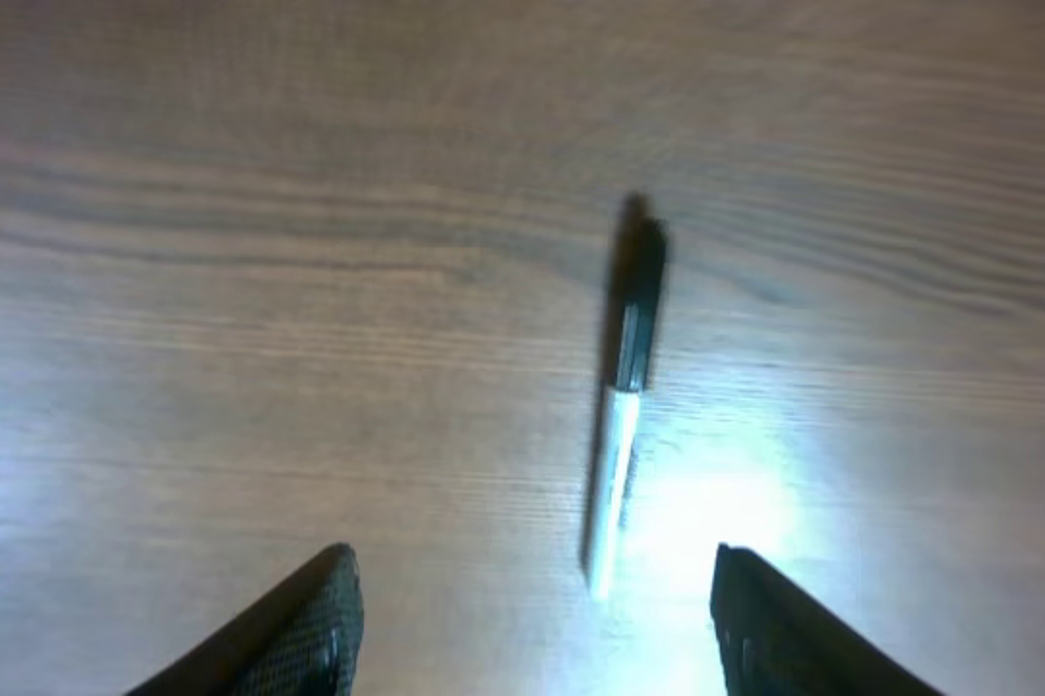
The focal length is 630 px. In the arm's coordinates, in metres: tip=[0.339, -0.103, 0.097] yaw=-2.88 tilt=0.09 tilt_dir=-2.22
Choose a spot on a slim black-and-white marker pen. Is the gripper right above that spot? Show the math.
Slim black-and-white marker pen: pixel (624, 406)
Going straight down, the gripper lands at: (517, 333)
Offset right in the picture ≈ 0.033 m
Offset up in the picture ≈ -0.021 m
Picture right, in the arm's axes = (cos(yaw), sin(yaw)) = (cos(-2.88), sin(-2.88)) = (-0.966, -0.259)
Picture up, in the arm's axes = (-sin(yaw), cos(yaw)) = (0.259, -0.966)
Move = offset right · picture right + offset up · picture up = 0.033 · (-0.966, -0.259) + (-0.021) · (0.259, -0.966) = (-0.037, 0.012) m
Target = tip + move = (0.339, -0.103) + (-0.037, 0.012) = (0.302, -0.091) m
Length of the move = √((-0.037)² + 0.012²) = 0.039 m
Lined up (within 0.02 m)? 0.039 ≥ 0.02, so no
